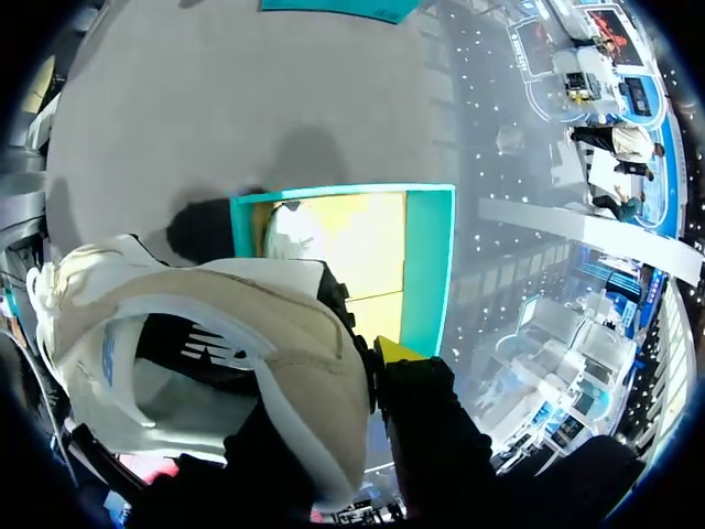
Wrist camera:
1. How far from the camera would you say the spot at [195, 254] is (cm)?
33.7 cm
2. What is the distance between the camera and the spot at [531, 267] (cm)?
68.9 cm
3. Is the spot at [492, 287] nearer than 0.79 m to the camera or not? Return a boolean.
true
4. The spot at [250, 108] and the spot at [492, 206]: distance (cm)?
59.8 cm
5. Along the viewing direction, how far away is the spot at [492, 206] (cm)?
53.7 cm
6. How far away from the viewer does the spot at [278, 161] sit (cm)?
35.0 cm
